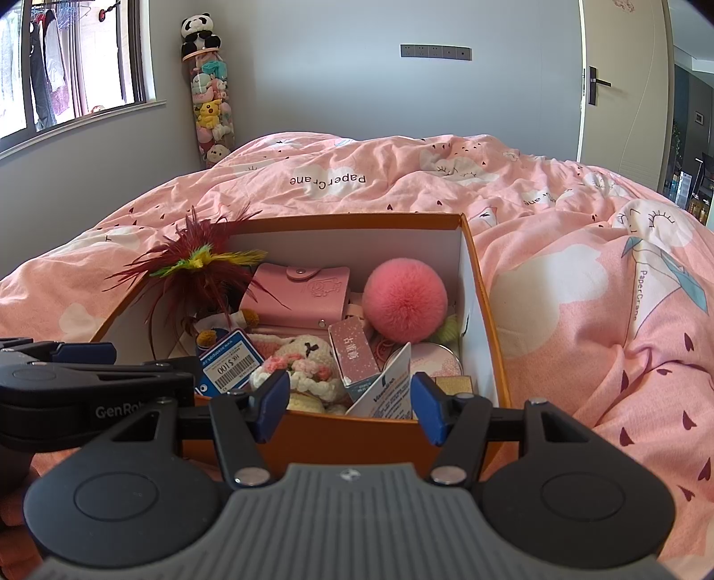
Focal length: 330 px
Pick the farther one: the spot at [242, 138] or the spot at [160, 89].

spot at [242, 138]

Say which is more distant from the camera: the spot at [191, 176] or the spot at [327, 97].

spot at [327, 97]

how much farther is the spot at [299, 16] compared to the spot at [462, 238]
Report lengths in feet. Leave out the unit.

4.1

please estimate depth for the spot at [418, 180]
Report lengths in feet. Leave out the unit.

2.3

Find the distance between the spot at [462, 238] and the spot at [327, 97]. Report lengths in feet. Leave out the unit.

6.7

